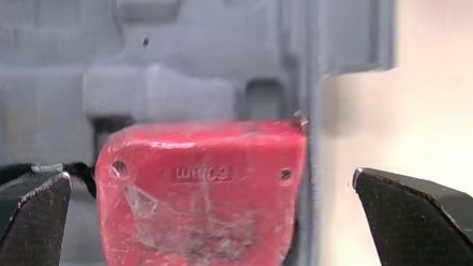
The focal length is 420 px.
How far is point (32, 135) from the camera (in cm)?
12.9
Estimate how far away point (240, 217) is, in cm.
11.6
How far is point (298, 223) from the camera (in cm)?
13.1
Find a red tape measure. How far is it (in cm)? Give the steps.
Location: (198, 213)
Edges: (99, 219), (295, 212)
Apparent size = √((295 - 99)² + (219 - 212)²) = 196 px
Actual size ≈ 5.5 cm
Depth = focal length × actual size / apparent size = 420 × 5.5 / 196 = 11.8 cm
